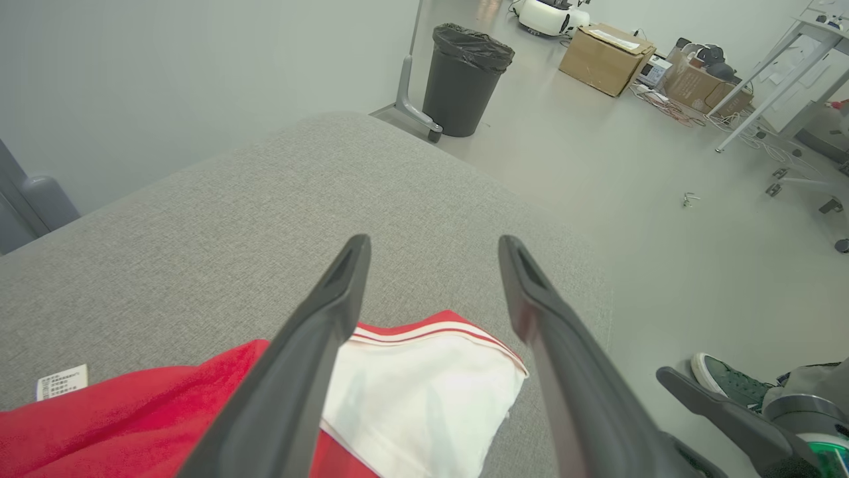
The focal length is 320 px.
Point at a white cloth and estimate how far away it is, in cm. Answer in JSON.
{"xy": [428, 377], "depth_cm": 21.4}
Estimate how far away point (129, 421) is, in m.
0.173
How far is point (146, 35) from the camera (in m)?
0.462
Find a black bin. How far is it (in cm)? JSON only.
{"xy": [473, 58], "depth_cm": 103.6}
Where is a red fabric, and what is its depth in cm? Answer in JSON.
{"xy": [122, 429], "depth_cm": 17.1}
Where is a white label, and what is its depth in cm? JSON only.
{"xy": [69, 380], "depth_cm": 19.1}
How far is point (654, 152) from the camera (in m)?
1.718
